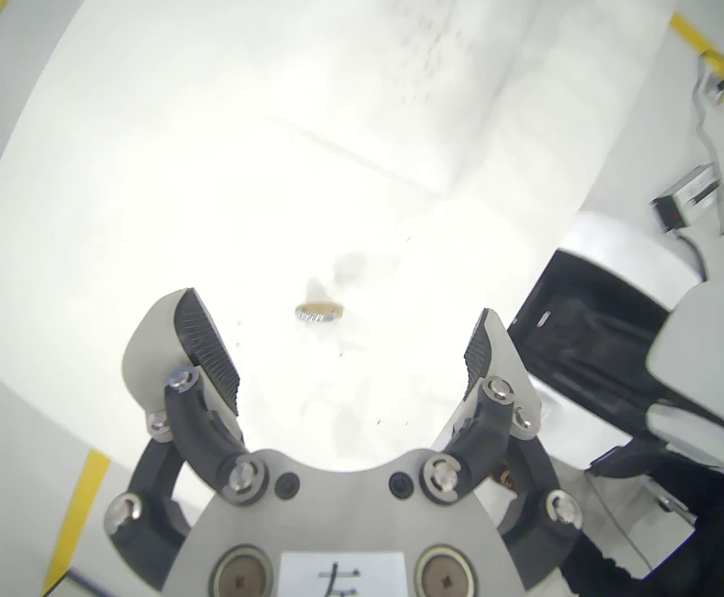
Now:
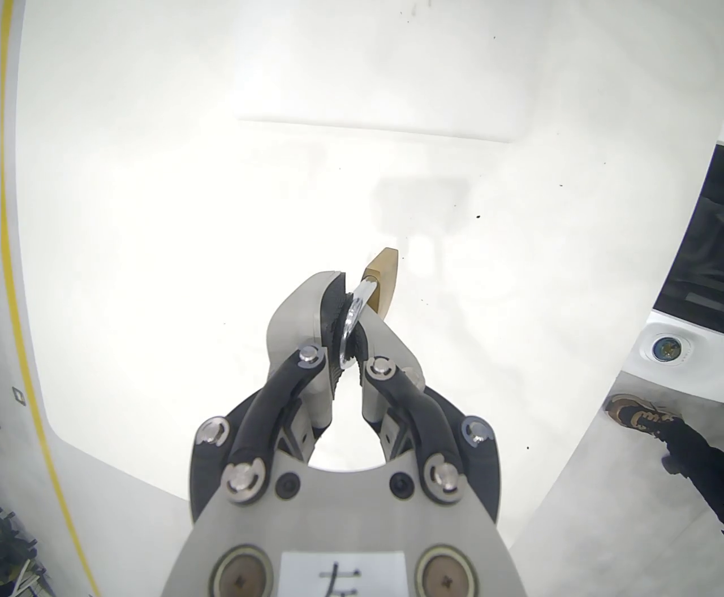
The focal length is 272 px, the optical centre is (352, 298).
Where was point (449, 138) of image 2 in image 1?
[402, 184]
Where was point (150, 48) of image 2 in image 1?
[216, 40]
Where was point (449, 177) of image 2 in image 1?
[396, 209]
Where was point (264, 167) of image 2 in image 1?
[273, 155]
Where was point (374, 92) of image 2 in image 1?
[364, 139]
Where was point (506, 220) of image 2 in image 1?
[425, 248]
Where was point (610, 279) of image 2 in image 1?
[480, 307]
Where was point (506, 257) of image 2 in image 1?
[419, 273]
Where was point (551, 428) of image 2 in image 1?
[426, 412]
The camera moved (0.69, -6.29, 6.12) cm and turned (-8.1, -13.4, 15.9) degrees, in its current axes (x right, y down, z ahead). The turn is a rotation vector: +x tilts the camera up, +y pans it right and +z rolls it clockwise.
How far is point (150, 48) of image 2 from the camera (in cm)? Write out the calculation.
Match in image 1: (216, 40)
Lens distortion: too large to triangulate
Depth ~ 19.0 cm
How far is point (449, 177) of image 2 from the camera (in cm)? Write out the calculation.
Match in image 1: (396, 209)
Lens distortion: small
Without the rotation = (396, 209) rotated by (8.1, 13.4, -15.9) degrees = (433, 138)
Parallax in y = 138 - 177 = -39 px
Pixels from centre = 138 - 298 = -160 px
Depth = (focal length * move down - pixels from centre * move ahead) / parallax = (272 * (-6.29) - (-160) * 6.12) / (-39) = (-1710.88 - (-979.2)) / (-39) = -731.68 / (-39) = 18.8 cm
